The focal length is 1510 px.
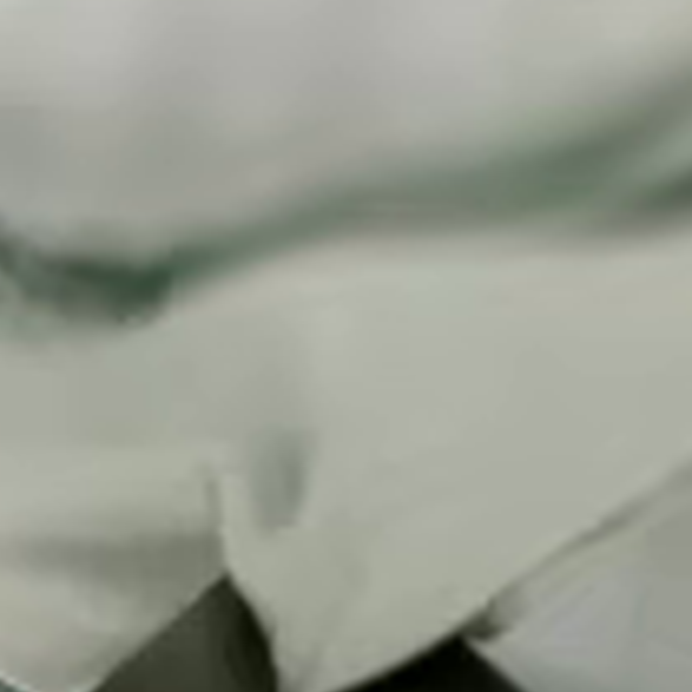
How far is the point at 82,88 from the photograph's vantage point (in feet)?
1.93

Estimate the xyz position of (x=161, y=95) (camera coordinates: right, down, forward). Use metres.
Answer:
(-0.070, -0.095, 0.567)

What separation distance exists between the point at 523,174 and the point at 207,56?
0.14m

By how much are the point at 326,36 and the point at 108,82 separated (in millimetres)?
100

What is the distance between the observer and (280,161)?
530 millimetres

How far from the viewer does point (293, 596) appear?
0.18 m

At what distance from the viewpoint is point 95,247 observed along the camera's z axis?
22.02 inches

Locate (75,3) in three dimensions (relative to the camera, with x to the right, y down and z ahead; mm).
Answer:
(-108, -138, 598)

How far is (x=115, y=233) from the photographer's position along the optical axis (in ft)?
1.83

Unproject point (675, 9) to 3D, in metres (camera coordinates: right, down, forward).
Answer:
(0.101, -0.103, 0.465)

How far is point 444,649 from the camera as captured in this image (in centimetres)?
16.1

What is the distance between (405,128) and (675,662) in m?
0.19

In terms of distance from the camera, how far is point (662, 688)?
43.5 centimetres

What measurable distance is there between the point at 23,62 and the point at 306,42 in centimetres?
13.8

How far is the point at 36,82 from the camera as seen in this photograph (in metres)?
0.60

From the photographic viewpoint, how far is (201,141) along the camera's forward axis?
55.1 cm

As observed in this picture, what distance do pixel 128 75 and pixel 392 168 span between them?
0.13 meters

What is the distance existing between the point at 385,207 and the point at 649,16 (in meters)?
0.10
